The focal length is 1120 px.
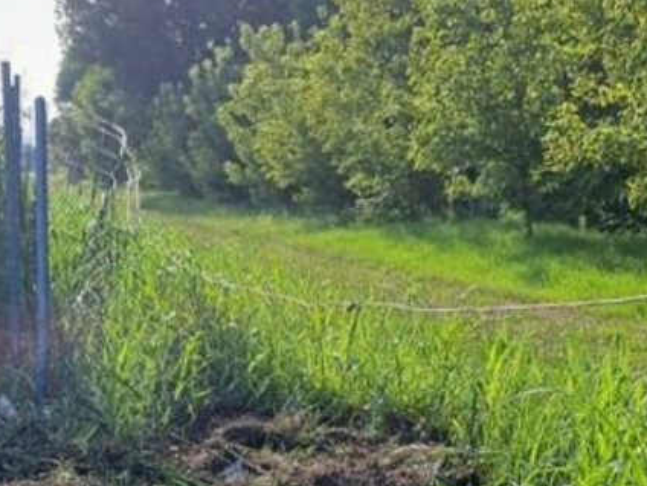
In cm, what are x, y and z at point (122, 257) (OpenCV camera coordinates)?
(-99, 7, 548)

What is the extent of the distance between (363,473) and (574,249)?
361 inches

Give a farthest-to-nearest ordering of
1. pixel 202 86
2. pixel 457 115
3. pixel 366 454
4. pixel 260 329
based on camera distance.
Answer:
pixel 202 86, pixel 457 115, pixel 260 329, pixel 366 454

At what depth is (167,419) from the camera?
390cm

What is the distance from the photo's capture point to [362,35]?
18.7m

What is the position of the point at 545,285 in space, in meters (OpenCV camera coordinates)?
(1.93, 0.34, 10.55)

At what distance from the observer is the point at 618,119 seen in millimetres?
11371

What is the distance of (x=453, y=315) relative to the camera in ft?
16.2

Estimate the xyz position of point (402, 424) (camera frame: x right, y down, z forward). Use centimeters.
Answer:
(25, 60, 398)

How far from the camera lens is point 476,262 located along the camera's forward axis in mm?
12300

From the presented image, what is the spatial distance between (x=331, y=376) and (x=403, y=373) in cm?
26

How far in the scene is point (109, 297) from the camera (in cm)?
493

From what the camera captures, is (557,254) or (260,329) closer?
(260,329)

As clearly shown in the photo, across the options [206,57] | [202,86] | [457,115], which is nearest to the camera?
[457,115]

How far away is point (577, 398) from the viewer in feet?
11.7

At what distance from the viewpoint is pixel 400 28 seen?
60.6 feet

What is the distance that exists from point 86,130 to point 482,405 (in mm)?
4543

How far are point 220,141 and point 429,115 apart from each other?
13.5 m

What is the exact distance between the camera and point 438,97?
14533 millimetres

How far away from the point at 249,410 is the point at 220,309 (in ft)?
2.70

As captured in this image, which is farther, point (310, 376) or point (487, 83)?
point (487, 83)

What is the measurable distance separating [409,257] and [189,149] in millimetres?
16030

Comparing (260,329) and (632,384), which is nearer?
(632,384)
